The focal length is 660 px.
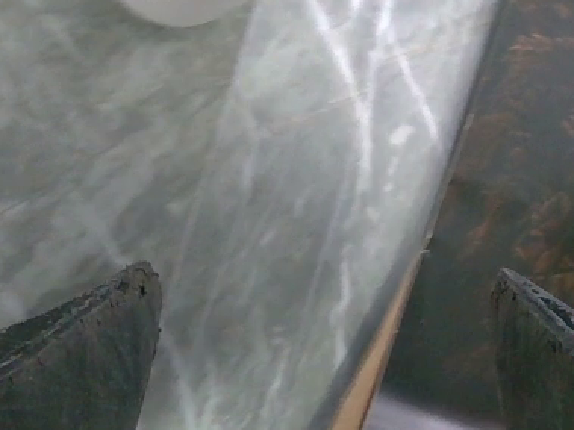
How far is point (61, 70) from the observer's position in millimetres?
148

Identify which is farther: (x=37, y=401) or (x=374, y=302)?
(x=374, y=302)

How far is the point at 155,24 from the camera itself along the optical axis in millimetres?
157

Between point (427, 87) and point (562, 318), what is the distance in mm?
104

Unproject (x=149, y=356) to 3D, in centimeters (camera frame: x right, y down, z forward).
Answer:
(-2.9, 3.1, 14.6)

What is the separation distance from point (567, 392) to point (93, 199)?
10.7 centimetres

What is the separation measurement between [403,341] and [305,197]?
52 mm

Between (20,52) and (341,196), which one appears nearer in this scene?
(20,52)

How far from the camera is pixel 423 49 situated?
0.632 feet

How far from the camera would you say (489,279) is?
203 millimetres

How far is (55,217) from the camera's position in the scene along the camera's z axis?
0.484 ft

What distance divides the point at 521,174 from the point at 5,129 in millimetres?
153

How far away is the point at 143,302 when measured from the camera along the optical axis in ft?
0.458

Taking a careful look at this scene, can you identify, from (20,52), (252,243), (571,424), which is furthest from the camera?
(252,243)

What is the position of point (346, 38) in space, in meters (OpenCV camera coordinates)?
(0.017, -0.049, 0.180)

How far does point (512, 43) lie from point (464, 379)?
11.0 centimetres

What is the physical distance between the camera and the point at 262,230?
17.0 cm

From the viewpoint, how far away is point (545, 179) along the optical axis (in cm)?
21.5

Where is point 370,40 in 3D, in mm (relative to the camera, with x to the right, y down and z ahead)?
(24, -50, 184)

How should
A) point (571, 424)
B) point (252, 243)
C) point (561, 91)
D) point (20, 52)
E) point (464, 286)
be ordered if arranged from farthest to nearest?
point (561, 91)
point (464, 286)
point (252, 243)
point (20, 52)
point (571, 424)

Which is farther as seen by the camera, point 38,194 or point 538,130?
point 538,130

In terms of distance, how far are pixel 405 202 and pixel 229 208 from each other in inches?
2.15

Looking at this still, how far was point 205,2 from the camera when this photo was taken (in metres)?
0.129
